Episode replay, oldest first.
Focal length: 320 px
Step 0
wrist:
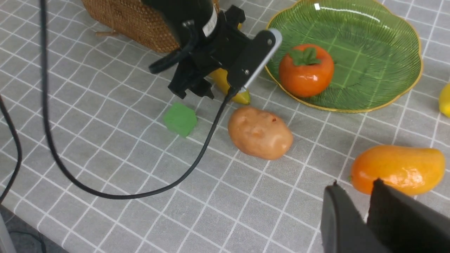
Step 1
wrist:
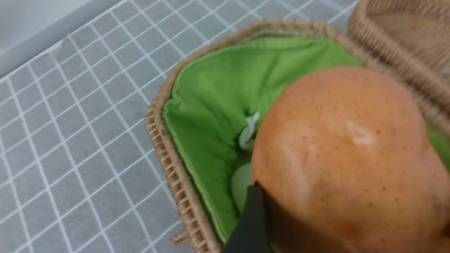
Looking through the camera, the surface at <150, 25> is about 20 in away.
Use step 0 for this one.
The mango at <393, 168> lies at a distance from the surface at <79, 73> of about 21 in.
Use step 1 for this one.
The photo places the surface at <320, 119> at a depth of 4 in.
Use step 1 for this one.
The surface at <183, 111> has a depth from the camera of 10 in.
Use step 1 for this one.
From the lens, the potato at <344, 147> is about 4 in away.
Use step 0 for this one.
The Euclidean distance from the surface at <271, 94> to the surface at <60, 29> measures 18 in.
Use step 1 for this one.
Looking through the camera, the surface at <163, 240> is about 12 in away.
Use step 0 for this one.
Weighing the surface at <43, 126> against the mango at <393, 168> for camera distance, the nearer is the mango at <393, 168>.
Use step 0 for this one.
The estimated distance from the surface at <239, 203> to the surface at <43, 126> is 14 in.
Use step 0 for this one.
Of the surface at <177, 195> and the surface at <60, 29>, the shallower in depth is the surface at <177, 195>.
